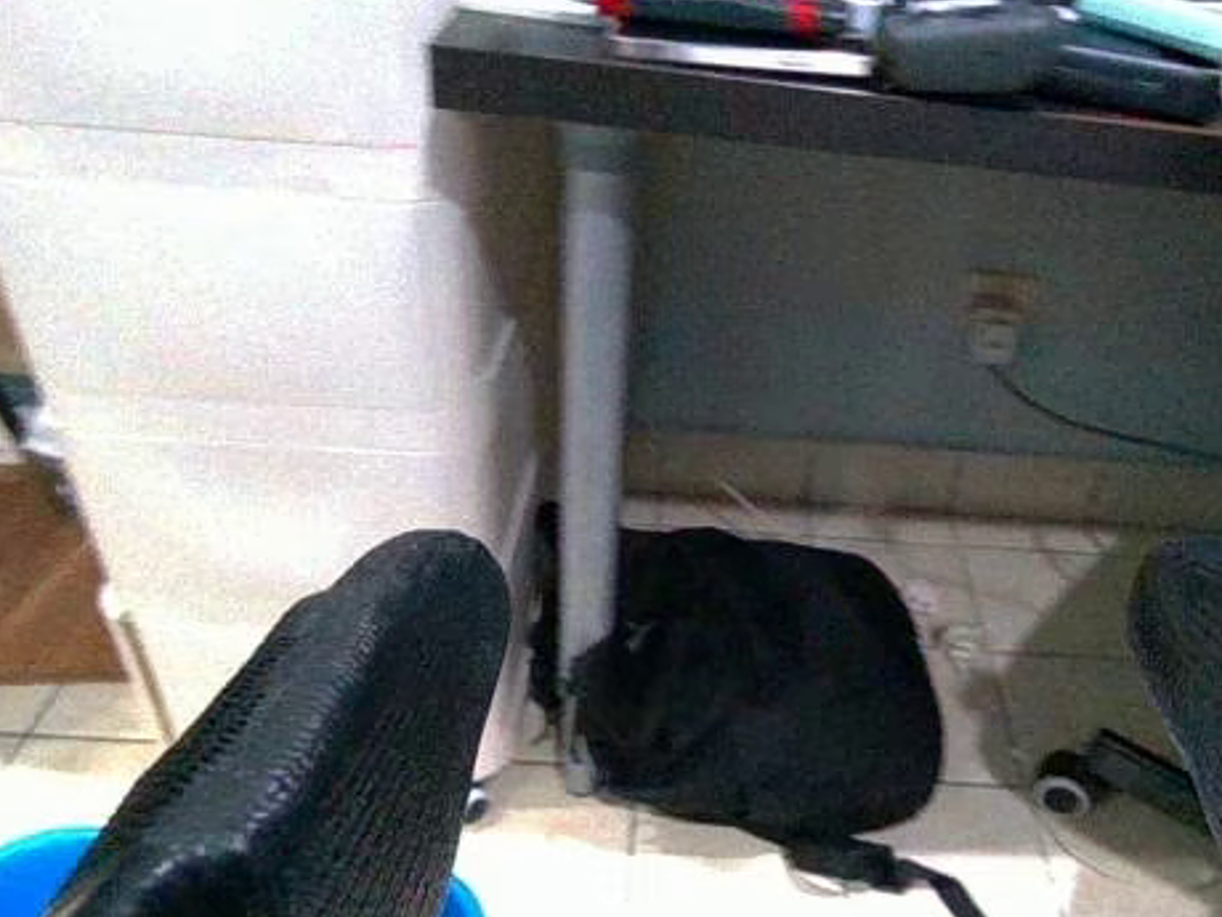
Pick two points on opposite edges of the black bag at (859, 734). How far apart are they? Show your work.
True size ≈ 24.3 cm
Edge pixels: (792, 862), (915, 630)
Size in pixels = sqrt((915 - 792)^2 + (862 - 630)^2) = 263 px
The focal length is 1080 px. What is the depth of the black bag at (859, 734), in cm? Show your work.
Depth = focal length * true size / size in pixels = 1080 * 24.3 / 263 = 99.8 cm
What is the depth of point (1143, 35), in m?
0.584
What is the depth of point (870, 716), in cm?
94.1
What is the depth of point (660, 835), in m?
0.944
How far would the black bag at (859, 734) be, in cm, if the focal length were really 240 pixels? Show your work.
Depth = focal length * true size / size in pixels = 240 * 24.3 / 263 = 22.2 cm
